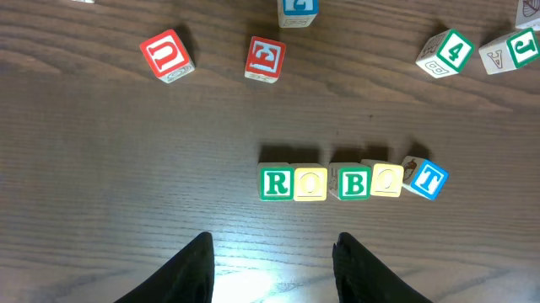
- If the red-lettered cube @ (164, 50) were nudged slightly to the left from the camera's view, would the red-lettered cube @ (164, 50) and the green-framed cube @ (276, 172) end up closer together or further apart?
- further apart
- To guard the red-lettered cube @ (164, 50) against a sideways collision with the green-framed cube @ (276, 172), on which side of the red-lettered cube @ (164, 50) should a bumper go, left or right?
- right
